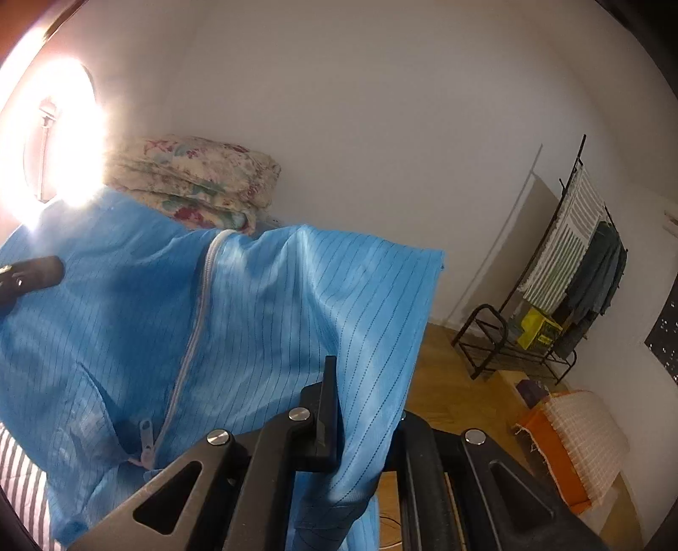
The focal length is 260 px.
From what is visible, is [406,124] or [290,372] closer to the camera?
[290,372]

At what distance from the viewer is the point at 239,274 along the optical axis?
0.167 m

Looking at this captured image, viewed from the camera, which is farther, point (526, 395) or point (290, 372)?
point (526, 395)

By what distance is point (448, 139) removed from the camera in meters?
1.212

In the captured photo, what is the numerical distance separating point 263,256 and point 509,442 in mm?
1601

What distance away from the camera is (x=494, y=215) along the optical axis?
1503 millimetres

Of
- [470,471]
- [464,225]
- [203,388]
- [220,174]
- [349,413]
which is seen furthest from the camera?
[464,225]

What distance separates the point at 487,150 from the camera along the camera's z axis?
1.239 m

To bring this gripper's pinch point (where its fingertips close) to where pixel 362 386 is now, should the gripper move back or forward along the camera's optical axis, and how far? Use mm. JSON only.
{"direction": "back", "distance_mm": 35}

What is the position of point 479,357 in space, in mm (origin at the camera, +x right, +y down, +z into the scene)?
(1069, 509, 1707)

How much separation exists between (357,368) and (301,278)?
3.07 inches

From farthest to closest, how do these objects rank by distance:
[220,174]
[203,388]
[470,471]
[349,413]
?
[220,174], [203,388], [349,413], [470,471]

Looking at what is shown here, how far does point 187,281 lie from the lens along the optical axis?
0.544 ft

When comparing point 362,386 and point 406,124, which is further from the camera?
point 406,124

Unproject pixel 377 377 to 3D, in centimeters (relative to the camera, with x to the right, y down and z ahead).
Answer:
(1.5, 3.4, 9.5)

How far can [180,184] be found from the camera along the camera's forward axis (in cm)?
71.7

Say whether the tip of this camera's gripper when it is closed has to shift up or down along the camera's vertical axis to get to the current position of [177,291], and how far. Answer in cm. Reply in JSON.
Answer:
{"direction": "up", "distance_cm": 3.5}

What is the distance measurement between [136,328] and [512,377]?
73.85 inches

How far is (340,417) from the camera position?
92mm

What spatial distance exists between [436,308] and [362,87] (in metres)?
1.649

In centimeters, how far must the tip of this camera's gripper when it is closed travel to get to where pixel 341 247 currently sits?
7.0

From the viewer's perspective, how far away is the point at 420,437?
73mm

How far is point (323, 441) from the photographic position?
77 millimetres

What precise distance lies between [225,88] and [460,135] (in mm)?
1324

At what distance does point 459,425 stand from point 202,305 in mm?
1359

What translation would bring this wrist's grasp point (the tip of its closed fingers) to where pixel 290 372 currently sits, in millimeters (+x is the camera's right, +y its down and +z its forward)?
(-30, 14, 21)

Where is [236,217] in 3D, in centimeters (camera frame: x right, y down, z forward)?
(-35.5, -25.4, 82.8)
